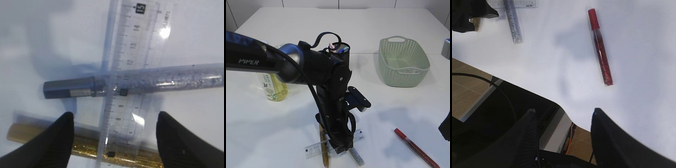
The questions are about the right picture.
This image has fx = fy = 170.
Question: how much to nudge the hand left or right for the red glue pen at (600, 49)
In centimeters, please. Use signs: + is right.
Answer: 6.6

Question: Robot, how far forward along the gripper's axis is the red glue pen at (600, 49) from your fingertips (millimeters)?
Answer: 178

